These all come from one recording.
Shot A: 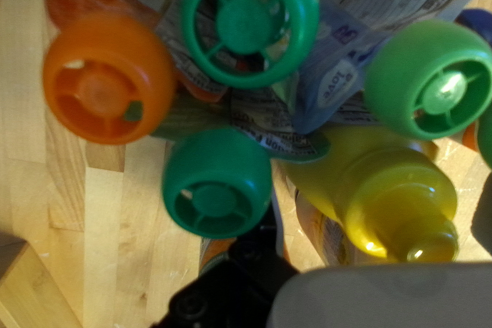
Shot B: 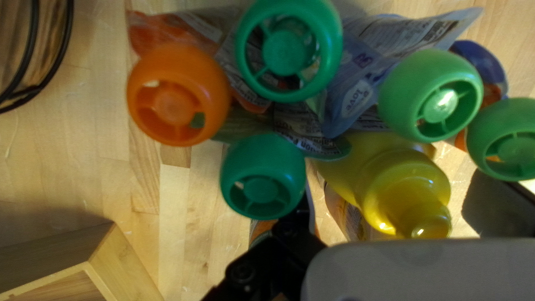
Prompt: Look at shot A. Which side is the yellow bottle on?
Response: Right.

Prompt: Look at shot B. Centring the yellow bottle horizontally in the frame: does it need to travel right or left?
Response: Left.

